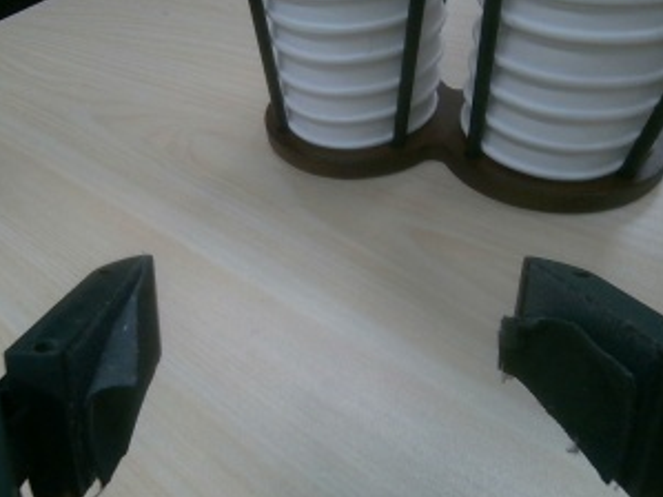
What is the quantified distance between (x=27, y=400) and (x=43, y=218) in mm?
231

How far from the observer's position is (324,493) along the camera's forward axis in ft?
0.50

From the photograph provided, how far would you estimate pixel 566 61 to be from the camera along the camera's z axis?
7.38 inches

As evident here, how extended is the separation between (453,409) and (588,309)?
0.10 metres

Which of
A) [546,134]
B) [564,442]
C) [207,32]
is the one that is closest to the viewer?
[564,442]

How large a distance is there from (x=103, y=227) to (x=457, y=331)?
0.18 metres

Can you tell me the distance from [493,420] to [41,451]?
0.466 feet

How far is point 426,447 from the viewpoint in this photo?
16.1 cm

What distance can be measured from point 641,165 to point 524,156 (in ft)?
0.17

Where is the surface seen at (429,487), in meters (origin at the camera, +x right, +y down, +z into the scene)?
(0.030, 0.074, 0.153)

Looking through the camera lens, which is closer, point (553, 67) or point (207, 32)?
point (553, 67)

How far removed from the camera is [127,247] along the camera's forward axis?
0.23 metres

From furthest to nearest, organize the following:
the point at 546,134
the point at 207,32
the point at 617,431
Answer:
the point at 207,32
the point at 546,134
the point at 617,431

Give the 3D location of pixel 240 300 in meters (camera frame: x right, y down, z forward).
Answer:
(-0.040, 0.023, 0.207)

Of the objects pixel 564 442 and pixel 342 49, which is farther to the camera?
pixel 342 49

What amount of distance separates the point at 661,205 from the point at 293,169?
6.82 inches

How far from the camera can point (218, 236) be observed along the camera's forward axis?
0.772 ft

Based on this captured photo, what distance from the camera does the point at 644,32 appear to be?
0.17m

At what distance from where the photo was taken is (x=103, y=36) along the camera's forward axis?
42.1 centimetres

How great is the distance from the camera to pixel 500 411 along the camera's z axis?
16.7cm

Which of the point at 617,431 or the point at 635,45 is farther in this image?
the point at 635,45

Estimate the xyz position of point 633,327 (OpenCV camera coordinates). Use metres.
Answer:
(0.043, 0.011, 0.072)

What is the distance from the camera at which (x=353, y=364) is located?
0.18 m
